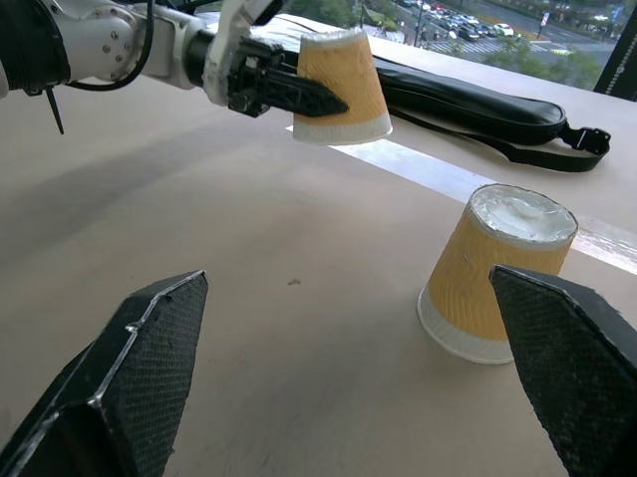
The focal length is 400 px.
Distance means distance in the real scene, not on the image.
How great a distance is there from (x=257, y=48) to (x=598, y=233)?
1.009 feet

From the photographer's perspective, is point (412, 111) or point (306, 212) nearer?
point (306, 212)

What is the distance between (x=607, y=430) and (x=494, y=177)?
0.351 meters

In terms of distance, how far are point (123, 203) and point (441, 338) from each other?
10.41 inches

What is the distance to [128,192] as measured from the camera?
332mm

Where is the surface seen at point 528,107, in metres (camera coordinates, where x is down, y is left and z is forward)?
(-0.146, -0.232, 0.434)

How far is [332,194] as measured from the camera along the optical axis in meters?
0.343

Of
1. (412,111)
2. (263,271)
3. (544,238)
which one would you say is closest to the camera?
(544,238)

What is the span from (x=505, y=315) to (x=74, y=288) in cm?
25.8

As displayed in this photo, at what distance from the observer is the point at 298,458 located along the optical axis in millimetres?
181

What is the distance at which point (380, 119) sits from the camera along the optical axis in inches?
13.12

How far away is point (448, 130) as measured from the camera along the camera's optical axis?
0.456 m

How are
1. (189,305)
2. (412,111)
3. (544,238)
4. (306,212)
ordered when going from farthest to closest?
(412,111)
(306,212)
(544,238)
(189,305)

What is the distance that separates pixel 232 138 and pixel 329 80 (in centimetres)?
14.3

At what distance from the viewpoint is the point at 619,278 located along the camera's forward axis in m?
0.277

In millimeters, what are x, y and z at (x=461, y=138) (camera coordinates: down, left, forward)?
(-112, -161, 444)

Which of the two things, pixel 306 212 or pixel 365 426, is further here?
pixel 306 212

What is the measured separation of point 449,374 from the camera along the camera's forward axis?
21.5cm

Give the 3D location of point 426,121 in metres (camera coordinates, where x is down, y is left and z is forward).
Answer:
(-0.139, -0.128, 0.470)

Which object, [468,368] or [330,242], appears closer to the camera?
[468,368]

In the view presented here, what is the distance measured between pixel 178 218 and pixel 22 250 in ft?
0.360

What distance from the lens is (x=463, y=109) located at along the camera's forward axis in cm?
44.8

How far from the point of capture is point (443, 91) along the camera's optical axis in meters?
0.457
